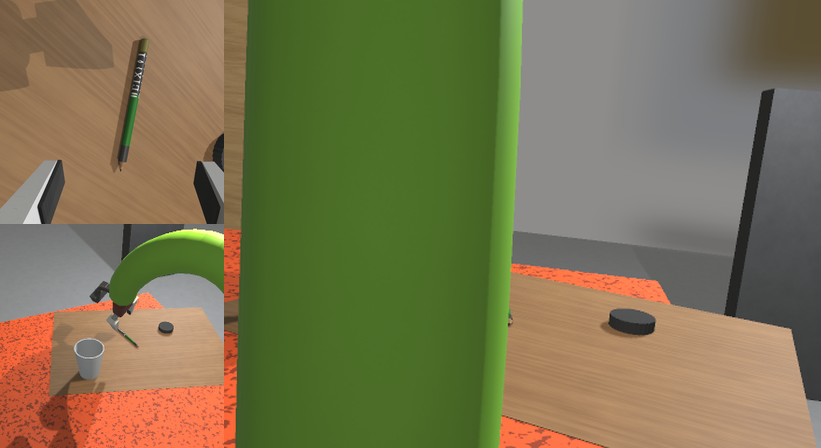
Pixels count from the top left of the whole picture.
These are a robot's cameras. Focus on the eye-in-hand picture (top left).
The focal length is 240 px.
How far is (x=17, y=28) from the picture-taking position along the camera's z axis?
198mm

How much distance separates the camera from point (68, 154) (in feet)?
0.75

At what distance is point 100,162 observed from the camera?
0.790ft

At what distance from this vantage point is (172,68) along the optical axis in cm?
25.9

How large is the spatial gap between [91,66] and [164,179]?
0.15 meters

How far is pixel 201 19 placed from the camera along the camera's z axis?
0.874ft

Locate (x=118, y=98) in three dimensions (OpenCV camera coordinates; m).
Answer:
(0.007, -0.013, 0.240)

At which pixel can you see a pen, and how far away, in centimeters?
(133, 102), 23.7 centimeters

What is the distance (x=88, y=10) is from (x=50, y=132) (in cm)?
11.6

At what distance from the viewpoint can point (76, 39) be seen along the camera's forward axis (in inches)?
8.53

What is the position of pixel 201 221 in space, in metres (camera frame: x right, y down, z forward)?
(0.119, 0.146, 0.308)

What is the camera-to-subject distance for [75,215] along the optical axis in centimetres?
23.8

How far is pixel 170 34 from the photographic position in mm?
253
